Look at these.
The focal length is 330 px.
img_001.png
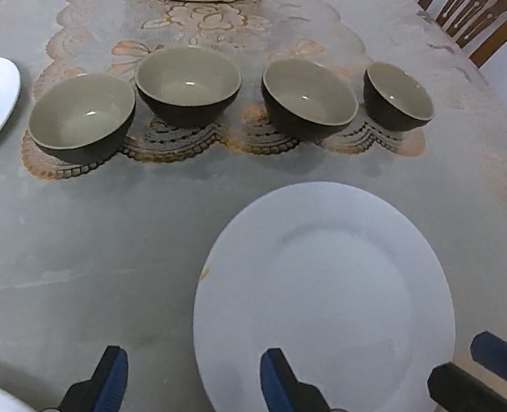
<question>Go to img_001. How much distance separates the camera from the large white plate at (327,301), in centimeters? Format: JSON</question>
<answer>{"estimate_cm": 15.9}</answer>
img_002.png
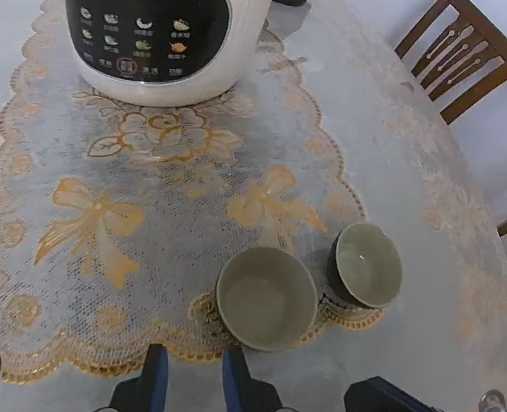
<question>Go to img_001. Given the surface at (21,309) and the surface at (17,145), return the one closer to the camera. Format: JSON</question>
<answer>{"estimate": "surface at (21,309)"}</answer>
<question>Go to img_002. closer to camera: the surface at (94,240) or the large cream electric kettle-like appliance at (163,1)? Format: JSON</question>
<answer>{"estimate": "large cream electric kettle-like appliance at (163,1)"}</answer>
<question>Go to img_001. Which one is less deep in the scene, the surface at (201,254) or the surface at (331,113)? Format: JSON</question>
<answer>{"estimate": "surface at (201,254)"}</answer>
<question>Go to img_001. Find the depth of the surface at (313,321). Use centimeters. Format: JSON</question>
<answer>{"estimate_cm": 15.3}</answer>
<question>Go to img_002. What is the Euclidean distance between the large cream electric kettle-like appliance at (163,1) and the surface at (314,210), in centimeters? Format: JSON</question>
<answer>{"estimate_cm": 18.2}</answer>
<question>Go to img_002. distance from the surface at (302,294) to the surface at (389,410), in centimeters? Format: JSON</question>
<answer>{"estimate_cm": 8.4}</answer>
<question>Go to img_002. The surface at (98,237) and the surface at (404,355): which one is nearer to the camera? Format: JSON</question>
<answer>{"estimate": "surface at (98,237)"}</answer>
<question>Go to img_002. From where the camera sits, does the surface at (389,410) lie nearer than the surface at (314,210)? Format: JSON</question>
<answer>{"estimate": true}</answer>
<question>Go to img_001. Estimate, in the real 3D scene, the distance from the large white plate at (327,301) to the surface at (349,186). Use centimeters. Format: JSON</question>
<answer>{"estimate_cm": 6.9}</answer>
